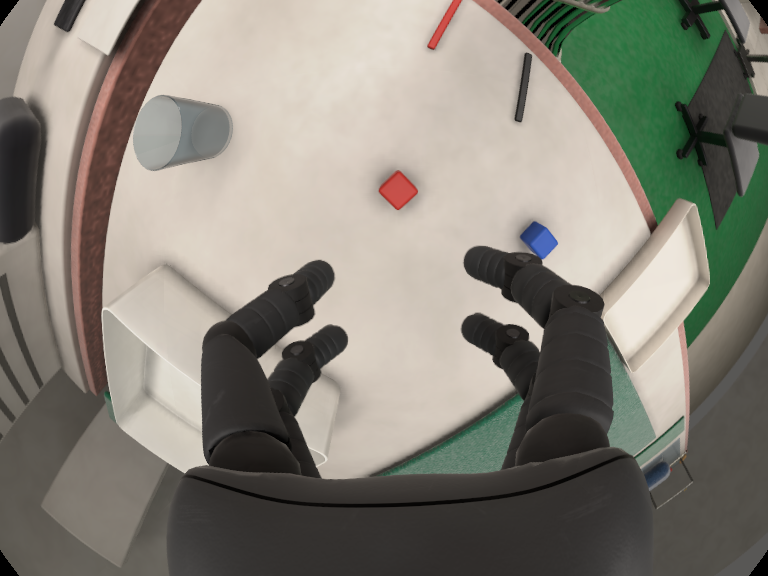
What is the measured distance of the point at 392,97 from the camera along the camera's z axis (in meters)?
0.328

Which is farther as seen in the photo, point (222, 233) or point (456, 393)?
point (456, 393)

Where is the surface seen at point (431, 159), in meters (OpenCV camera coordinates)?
(0.068, -0.183, 0.368)

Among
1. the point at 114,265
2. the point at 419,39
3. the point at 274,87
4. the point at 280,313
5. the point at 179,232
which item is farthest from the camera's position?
the point at 114,265

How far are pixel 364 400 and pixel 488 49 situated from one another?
705 mm

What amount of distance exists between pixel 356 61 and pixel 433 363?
54.3 centimetres

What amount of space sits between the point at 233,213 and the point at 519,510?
49.3cm

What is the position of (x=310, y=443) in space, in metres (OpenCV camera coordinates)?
(-0.124, 0.263, 0.412)

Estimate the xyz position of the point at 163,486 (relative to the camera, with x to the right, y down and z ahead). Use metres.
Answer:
(-1.810, 1.630, 1.369)

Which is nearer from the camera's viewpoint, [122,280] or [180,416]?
[122,280]

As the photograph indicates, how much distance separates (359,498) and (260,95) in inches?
18.40

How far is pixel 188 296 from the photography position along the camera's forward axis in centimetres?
44.4

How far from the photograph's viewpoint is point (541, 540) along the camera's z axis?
19 mm

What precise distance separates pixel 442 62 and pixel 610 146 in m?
0.344

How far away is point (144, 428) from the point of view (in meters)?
0.583

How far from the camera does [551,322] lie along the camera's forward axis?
0.069 m

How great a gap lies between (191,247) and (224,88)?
0.291m

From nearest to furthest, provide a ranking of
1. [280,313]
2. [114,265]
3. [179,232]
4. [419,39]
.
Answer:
[280,313], [419,39], [179,232], [114,265]

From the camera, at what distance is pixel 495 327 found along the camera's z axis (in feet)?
0.410

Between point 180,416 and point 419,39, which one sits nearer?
point 419,39

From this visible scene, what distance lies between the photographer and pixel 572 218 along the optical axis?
0.393 metres

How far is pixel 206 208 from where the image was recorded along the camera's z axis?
1.327 feet

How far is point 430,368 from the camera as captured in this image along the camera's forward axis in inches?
21.50
